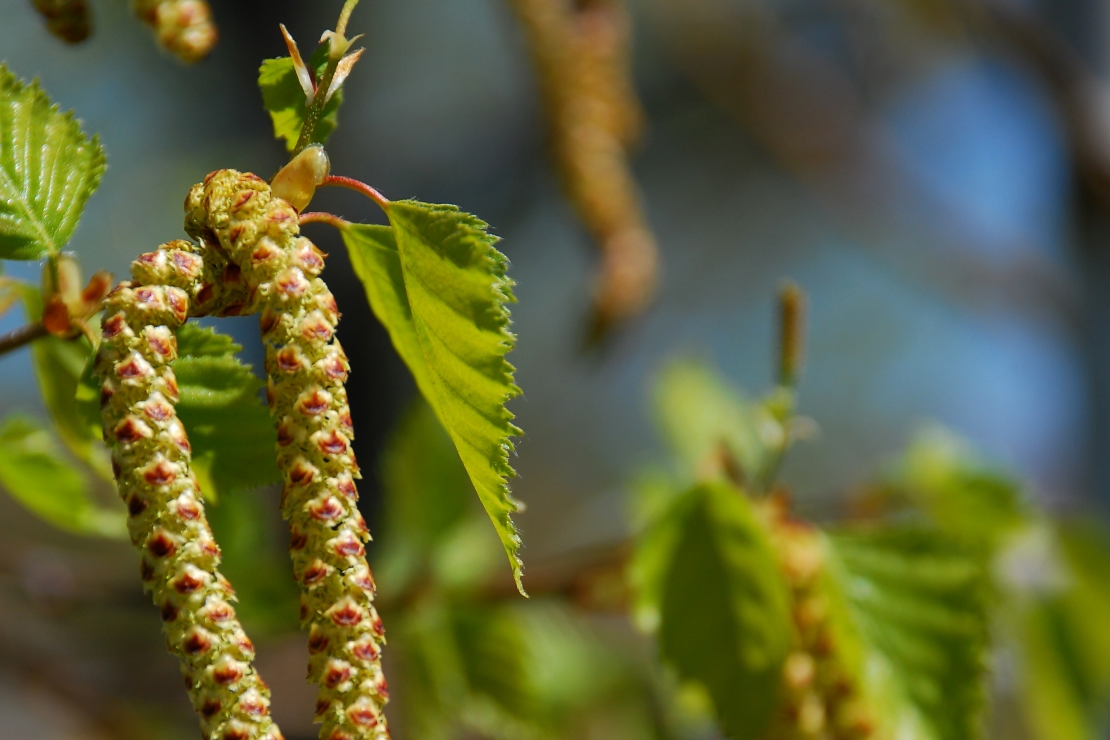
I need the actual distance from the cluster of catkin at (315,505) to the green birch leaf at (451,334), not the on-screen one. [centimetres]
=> 1.8
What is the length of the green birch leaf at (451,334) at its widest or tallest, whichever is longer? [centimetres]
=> 2.9
